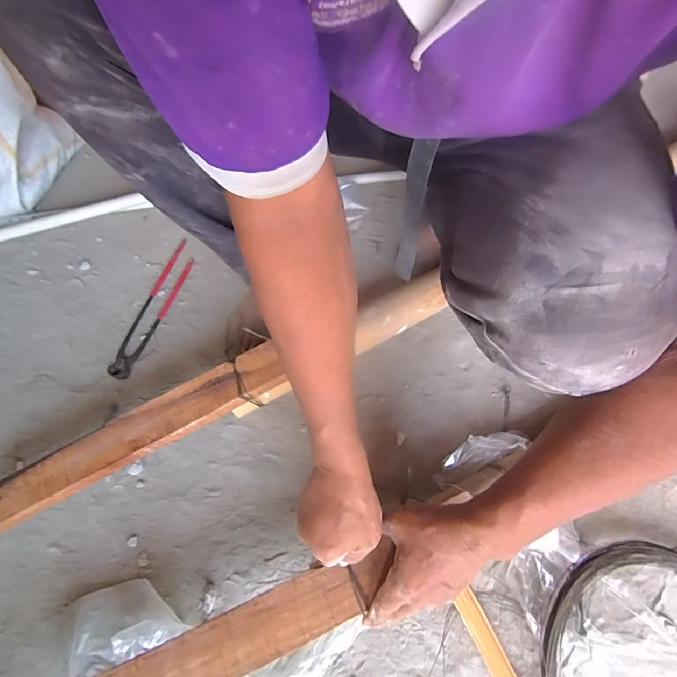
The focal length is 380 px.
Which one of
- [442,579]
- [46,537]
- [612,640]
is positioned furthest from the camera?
[46,537]

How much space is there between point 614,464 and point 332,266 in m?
0.25

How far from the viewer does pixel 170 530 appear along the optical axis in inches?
20.08

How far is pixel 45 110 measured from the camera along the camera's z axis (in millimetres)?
657

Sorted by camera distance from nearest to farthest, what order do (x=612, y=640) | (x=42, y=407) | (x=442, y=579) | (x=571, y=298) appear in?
(x=571, y=298)
(x=442, y=579)
(x=612, y=640)
(x=42, y=407)

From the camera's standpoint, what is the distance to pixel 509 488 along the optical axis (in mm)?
336

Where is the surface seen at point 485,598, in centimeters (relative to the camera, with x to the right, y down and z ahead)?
(18.3, 32.5, 50.8)

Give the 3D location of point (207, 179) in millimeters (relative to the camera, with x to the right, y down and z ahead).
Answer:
(-123, -149, 344)

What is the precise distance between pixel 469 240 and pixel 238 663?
17.52 inches

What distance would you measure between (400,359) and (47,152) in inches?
29.24

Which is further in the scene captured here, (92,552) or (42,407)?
(42,407)

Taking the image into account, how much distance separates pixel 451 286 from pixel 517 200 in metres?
0.07

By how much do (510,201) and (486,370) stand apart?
0.38m

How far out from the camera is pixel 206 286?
2.079ft

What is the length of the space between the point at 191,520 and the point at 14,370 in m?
0.38

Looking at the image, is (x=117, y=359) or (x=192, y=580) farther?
(x=117, y=359)

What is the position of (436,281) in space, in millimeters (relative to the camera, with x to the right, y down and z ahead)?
(140, -87, 568)

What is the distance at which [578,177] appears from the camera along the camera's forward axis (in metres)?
0.25

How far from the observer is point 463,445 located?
536 millimetres

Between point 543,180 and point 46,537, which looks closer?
point 543,180

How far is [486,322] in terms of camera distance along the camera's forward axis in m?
0.29

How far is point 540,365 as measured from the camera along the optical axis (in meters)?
0.26

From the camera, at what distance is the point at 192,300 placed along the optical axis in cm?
63.0
